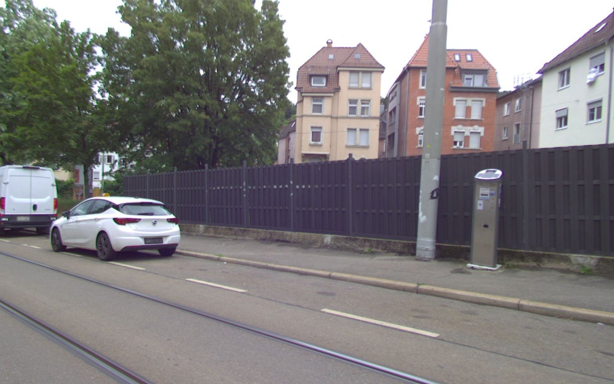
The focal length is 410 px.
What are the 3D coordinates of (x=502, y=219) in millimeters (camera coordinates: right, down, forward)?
(3523, 489, 7588)

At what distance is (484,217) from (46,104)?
2272 centimetres

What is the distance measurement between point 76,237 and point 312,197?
5861 mm

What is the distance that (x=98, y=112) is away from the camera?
949 inches

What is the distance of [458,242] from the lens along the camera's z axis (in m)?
8.44

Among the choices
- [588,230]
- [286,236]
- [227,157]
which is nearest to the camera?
[588,230]

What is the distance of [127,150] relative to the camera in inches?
1212

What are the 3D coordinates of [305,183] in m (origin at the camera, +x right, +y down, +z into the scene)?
(-0.04, -0.21, 10.79)

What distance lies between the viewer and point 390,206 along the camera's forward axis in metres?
9.32

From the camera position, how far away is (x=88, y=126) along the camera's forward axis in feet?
72.8

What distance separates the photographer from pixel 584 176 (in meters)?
7.08

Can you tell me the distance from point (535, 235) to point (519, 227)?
11.4 inches

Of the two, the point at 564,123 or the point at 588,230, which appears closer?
the point at 588,230

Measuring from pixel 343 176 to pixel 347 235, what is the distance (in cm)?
139

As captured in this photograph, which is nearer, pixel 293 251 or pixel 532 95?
pixel 293 251

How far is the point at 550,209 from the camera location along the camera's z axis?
7.39m

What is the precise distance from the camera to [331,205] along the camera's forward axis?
10.3 metres

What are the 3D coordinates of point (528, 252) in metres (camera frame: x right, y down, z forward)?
(3.95, 1.06, 7.56)

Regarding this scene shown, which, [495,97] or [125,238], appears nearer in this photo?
[125,238]

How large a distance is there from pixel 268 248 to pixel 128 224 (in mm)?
3363

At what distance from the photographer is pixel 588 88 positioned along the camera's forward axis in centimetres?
2703

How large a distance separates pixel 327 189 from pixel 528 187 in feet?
14.6

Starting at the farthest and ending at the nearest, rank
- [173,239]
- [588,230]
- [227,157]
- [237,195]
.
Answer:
[227,157]
[237,195]
[173,239]
[588,230]
